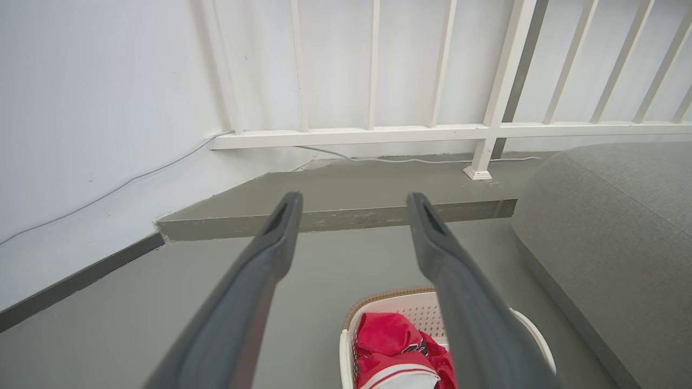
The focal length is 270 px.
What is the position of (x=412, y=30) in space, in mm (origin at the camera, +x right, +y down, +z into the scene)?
(229, -520, 874)

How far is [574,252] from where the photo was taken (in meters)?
0.469

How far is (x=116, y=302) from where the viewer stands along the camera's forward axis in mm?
592

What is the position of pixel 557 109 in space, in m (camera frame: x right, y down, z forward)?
(0.674, -0.241, 0.814)

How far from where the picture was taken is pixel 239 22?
0.690 meters

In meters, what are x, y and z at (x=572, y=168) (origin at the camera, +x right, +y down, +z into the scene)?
(0.443, -0.032, 0.497)

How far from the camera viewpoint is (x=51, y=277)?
1.876 ft

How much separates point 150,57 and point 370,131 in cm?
56.5

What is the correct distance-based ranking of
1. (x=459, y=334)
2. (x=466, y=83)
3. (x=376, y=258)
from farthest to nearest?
(x=466, y=83) → (x=376, y=258) → (x=459, y=334)

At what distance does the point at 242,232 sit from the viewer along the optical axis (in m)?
0.764

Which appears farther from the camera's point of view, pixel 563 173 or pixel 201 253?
pixel 201 253

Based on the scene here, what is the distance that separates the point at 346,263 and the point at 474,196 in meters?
0.450

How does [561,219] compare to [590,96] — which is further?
[590,96]

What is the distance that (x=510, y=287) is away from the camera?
617 millimetres

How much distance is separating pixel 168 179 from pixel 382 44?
776 mm

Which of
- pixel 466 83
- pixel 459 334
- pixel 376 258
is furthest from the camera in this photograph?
pixel 466 83

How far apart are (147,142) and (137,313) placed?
396 millimetres

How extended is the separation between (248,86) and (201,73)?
139 millimetres

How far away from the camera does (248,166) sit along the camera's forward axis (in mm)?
883

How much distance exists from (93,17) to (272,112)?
1.542 ft

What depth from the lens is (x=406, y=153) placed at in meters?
1.062

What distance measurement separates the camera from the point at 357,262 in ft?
2.271

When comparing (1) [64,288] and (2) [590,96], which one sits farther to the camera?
(2) [590,96]
